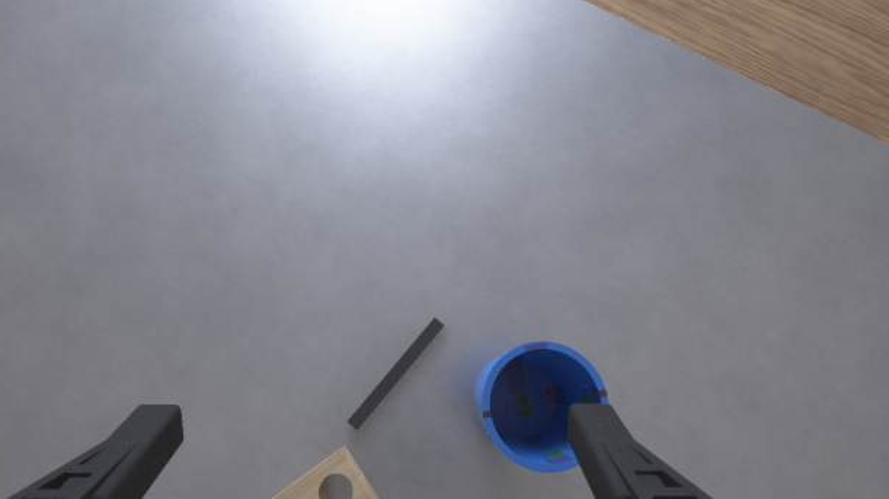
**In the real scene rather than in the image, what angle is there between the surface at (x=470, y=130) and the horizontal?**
0 degrees.

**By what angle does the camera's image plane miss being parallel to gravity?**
77 degrees.

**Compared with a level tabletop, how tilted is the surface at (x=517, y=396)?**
0 degrees.

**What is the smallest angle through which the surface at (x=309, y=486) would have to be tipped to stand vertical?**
90 degrees.

